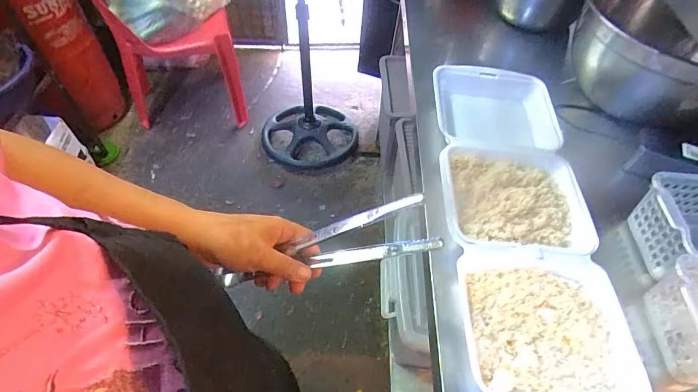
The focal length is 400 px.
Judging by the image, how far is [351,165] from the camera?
61.22 inches

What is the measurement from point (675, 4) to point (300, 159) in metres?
1.18

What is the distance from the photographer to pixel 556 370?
41.7cm

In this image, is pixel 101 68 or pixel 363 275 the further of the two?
pixel 101 68

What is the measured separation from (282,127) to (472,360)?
52.27 inches

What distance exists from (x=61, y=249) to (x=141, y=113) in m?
1.66

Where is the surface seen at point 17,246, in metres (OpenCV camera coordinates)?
(-0.157, 0.024, 0.189)

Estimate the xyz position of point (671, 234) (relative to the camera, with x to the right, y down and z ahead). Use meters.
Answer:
(0.387, 0.046, 0.480)

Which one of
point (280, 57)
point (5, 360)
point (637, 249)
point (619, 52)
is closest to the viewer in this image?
point (5, 360)

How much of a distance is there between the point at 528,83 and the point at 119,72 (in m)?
1.57

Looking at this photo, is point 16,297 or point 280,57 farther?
point 280,57

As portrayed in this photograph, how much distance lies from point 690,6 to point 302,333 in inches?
45.30

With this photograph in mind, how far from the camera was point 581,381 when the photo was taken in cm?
41.4

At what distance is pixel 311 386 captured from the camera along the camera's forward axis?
1.10 m

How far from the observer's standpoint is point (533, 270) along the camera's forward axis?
477 mm

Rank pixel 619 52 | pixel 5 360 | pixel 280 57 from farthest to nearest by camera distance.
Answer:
pixel 280 57 → pixel 619 52 → pixel 5 360

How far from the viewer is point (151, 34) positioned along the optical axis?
134.3 cm

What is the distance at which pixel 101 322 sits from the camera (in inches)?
7.56

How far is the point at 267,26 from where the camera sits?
212.3 cm

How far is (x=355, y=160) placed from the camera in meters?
1.58

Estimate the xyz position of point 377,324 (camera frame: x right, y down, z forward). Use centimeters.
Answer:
(8.8, 38.9, 120.6)

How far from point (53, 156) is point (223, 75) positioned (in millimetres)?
1292

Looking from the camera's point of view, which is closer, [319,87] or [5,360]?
[5,360]
